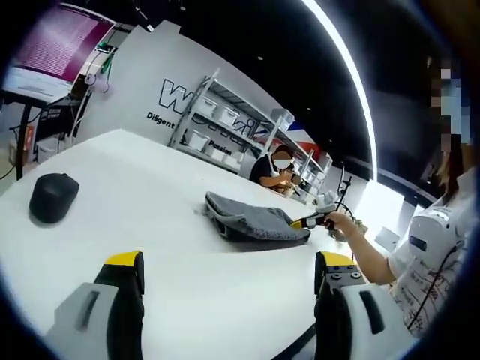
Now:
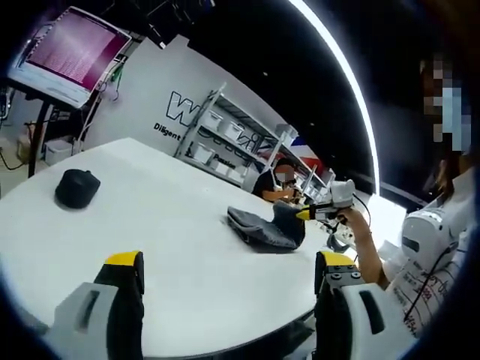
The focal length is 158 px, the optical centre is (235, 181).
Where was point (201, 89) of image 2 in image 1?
[194, 75]
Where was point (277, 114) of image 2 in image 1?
[273, 99]
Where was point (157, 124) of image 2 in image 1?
[149, 113]
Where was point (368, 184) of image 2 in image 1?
[365, 170]
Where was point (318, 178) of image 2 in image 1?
[315, 163]
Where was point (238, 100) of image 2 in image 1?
[233, 85]
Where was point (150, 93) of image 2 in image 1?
[141, 82]
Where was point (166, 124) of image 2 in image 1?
[159, 112]
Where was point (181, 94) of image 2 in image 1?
[173, 81]
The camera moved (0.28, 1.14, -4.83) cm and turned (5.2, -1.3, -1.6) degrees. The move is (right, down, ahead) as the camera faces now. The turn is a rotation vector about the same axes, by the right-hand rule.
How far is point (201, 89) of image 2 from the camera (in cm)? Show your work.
In image 1: (194, 75)
Lens distortion: too large to triangulate
Estimated depth ≈ 251.5 cm
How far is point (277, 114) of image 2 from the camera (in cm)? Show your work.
In image 1: (273, 99)
Lens distortion: too large to triangulate
Estimated depth ≈ 377.7 cm
